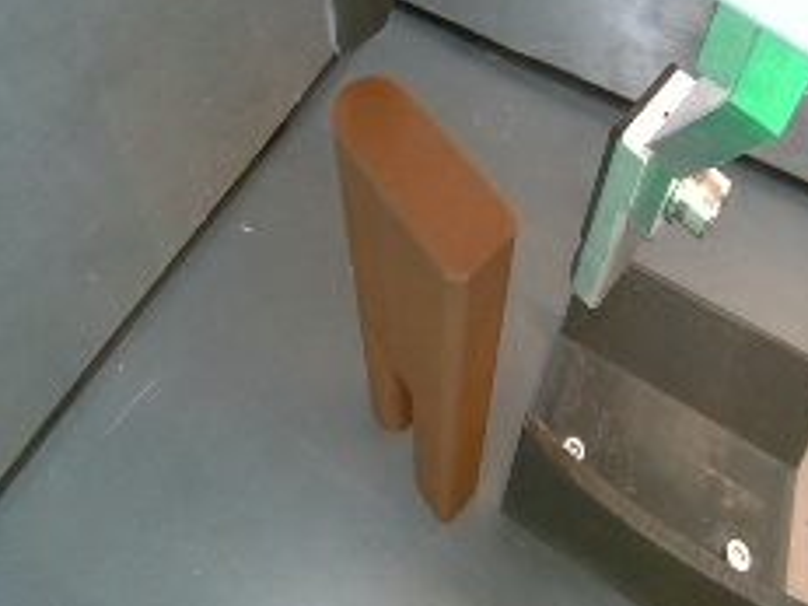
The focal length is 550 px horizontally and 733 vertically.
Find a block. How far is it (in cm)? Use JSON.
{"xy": [431, 243], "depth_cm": 14.1}
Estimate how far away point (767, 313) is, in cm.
30.4
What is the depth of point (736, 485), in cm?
25.3
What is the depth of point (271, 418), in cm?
27.6
